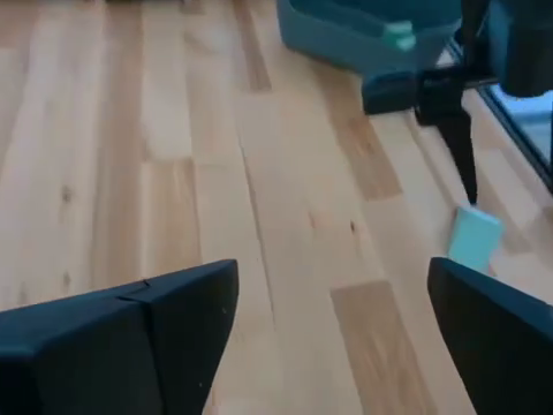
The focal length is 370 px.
Operator: Does the end effector need a leftward or rightward shift to align with the teal block at (x=477, y=226)?
Robot: right
Operator: After a 0.11 m push forward along its pointing axis, is the end effector still shy of the teal block at (x=477, y=226)? Write 1 for yes and 0 for no.
Robot: 1
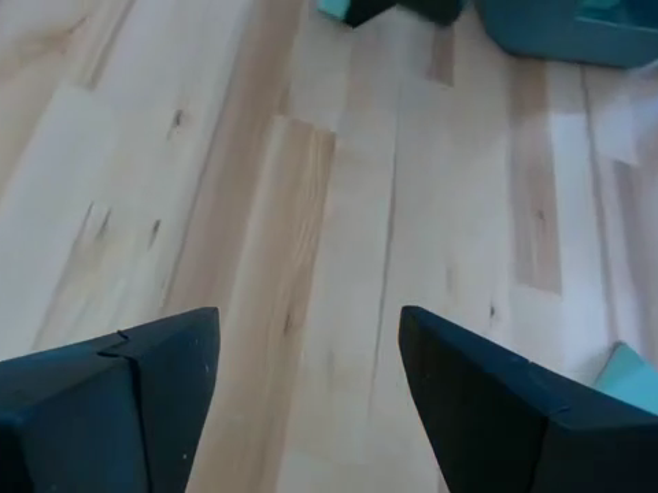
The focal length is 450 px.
Operator: Does the end effector need a leftward or rightward shift to align with the teal block at (x=631, y=381)?
Robot: right
Operator: After a 0.07 m push forward along its pointing axis, is the end effector still shy of the teal block at (x=631, y=381)? Write 1 for yes and 0 for no.
Robot: 1
